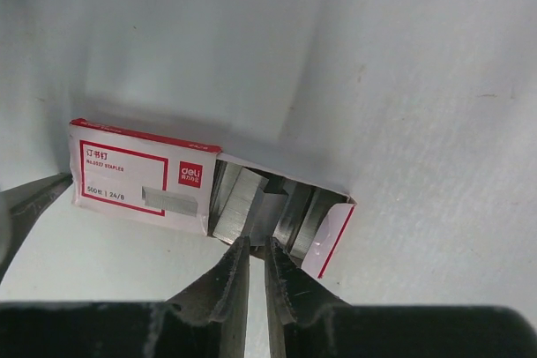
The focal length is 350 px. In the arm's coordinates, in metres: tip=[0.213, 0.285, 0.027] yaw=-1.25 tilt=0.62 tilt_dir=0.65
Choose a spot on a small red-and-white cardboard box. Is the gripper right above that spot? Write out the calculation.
Small red-and-white cardboard box: at (153, 179)
Where the gripper would land: (257, 243)
Offset right in the picture ≈ -0.043 m
Offset up in the picture ≈ 0.028 m
Picture right, in the arm's axes = (cos(yaw), sin(yaw)) = (cos(-1.25), sin(-1.25)) = (0.315, -0.949)
Picture up, in the arm's axes = (-sin(yaw), cos(yaw)) = (0.949, 0.315)
Move = offset right × picture right + offset up × picture up = -0.043 × (0.315, -0.949) + 0.028 × (0.949, 0.315) = (0.013, 0.050) m
Target = tip + move = (0.213, 0.285) + (0.013, 0.050) = (0.226, 0.335) m
Distance to move = √(0.013² + 0.050²) = 0.052 m
Lined up (within 0.02 m)? 0.052 ≥ 0.02, so no
